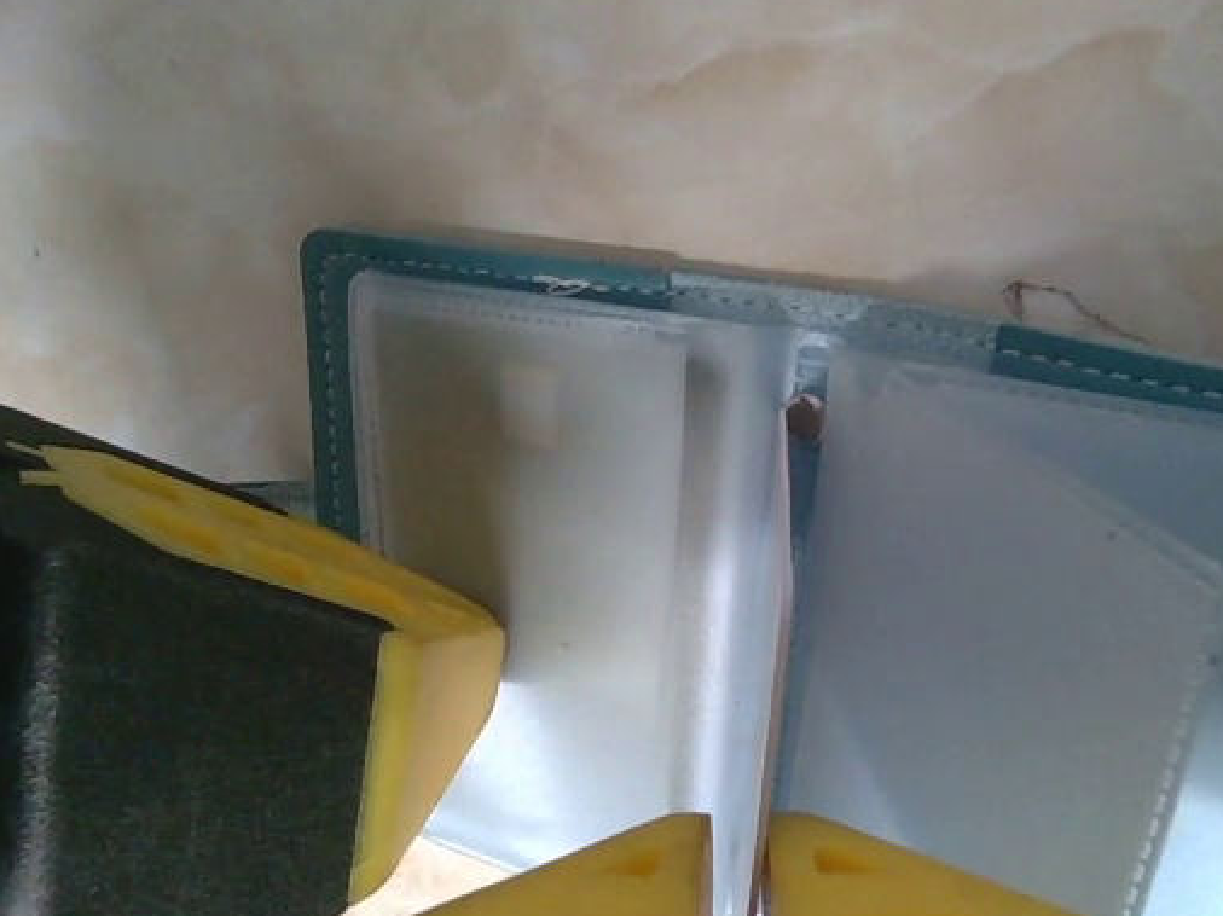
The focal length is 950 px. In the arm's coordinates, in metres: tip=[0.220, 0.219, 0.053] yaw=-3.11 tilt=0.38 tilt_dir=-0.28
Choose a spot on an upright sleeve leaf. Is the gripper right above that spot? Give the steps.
Upright sleeve leaf: at (769, 610)
Going straight down, the gripper lands at: (837, 679)
Offset right in the picture: about -0.010 m
Offset up in the picture: about 0.007 m
Picture right, in the arm's axes = (cos(yaw), sin(yaw)) = (cos(-3.11), sin(-3.11)) = (-1.000, -0.032)
Picture up, in the arm's axes = (-sin(yaw), cos(yaw)) = (0.032, -1.000)
Move = offset right * picture right + offset up * picture up = -0.010 * (-1.000, -0.032) + 0.007 * (0.032, -1.000) = (0.010, -0.007) m
Target = tip + move = (0.220, 0.219) + (0.010, -0.007) = (0.230, 0.212) m
Distance to move = sqrt(0.010^2 + (-0.007)^2) = 0.012 m
Lined up (within 0.02 m)? 0.012 < 0.02, so yes
